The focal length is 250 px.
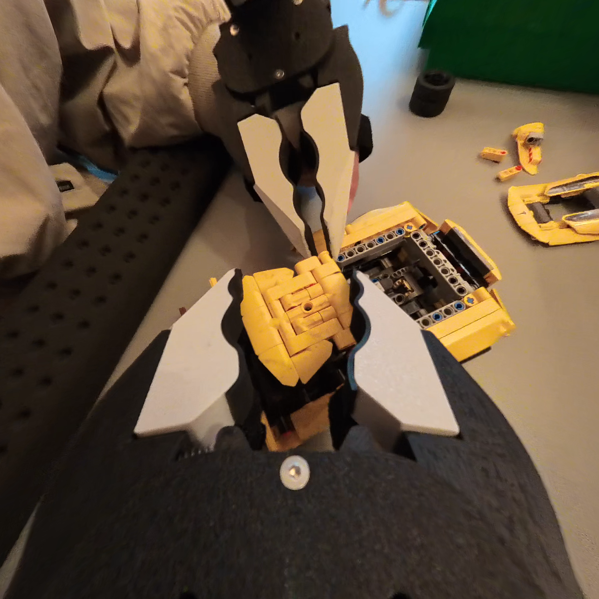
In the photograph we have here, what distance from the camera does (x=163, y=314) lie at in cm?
21.3

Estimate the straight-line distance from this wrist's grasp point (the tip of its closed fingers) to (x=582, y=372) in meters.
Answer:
0.220

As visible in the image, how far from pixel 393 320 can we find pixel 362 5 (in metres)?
0.625

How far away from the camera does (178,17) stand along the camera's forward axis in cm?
20.8

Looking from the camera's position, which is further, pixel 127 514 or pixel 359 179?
pixel 359 179

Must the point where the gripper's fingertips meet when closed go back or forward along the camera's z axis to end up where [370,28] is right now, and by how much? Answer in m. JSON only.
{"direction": "forward", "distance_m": 0.251}

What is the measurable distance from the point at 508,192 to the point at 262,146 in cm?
25.5

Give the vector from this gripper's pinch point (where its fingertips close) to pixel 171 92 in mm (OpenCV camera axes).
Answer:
(-116, -174, 77)

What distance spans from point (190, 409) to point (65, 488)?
2.6 cm

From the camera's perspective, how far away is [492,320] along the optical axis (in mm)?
146

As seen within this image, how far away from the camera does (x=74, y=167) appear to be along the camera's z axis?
0.280 meters

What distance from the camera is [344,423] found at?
0.503 feet

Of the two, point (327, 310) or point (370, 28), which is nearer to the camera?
point (327, 310)

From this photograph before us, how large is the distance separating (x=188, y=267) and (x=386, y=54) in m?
0.427

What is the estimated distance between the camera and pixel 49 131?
24.6 cm

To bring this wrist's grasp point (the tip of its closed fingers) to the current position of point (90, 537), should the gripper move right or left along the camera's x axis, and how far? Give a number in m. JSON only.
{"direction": "left", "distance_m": 0.034}

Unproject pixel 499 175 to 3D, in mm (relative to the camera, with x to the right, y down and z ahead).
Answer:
(205, -127, 258)

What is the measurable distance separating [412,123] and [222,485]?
0.388 m

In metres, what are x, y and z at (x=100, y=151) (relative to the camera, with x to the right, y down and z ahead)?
(-0.225, -0.168, 0.285)

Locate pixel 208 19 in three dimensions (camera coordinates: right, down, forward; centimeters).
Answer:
(-7.9, -24.2, 21.7)

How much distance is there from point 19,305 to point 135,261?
9.1cm

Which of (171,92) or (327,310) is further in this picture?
(171,92)

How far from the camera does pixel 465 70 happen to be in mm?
329

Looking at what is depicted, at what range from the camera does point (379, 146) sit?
0.290 meters

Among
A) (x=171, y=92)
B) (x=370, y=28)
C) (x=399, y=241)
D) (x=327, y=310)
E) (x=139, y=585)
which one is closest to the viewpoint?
(x=139, y=585)

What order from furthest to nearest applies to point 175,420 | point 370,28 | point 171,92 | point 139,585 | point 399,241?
point 370,28
point 171,92
point 399,241
point 175,420
point 139,585

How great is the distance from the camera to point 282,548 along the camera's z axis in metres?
0.041
